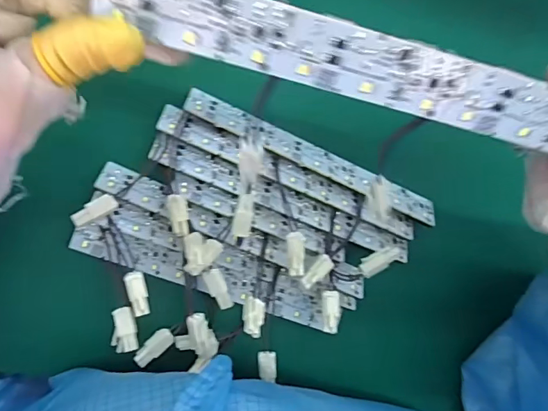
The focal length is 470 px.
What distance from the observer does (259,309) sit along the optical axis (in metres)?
0.270

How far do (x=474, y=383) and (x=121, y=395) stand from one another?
26.1cm

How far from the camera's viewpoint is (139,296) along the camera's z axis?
27.8 cm

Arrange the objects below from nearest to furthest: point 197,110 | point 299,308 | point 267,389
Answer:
point 267,389 < point 197,110 < point 299,308

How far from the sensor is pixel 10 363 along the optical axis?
0.315m

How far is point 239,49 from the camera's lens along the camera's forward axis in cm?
15.6

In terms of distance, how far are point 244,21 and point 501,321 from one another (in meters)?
0.310

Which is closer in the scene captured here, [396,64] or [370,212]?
[396,64]

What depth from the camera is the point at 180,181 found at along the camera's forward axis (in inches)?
11.99

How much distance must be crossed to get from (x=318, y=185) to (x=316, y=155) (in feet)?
0.068

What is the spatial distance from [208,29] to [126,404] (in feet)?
0.570

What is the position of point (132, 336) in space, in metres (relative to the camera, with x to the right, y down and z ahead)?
(-0.088, 0.080, 0.282)

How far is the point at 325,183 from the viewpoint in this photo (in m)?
0.330

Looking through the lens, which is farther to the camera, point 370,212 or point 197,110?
point 370,212

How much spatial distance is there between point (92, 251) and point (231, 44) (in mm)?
195

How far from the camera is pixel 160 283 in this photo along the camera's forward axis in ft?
1.017

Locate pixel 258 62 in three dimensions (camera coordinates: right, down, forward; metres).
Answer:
(-0.006, -0.049, 0.159)

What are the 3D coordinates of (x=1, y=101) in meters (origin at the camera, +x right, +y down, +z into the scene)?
(-0.087, -0.033, 0.139)

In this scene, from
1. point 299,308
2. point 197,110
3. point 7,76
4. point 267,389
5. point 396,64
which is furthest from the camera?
point 299,308

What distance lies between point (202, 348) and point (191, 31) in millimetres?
212

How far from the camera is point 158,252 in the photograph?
1.012ft

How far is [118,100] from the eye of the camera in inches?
13.12

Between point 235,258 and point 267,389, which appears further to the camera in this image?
point 235,258
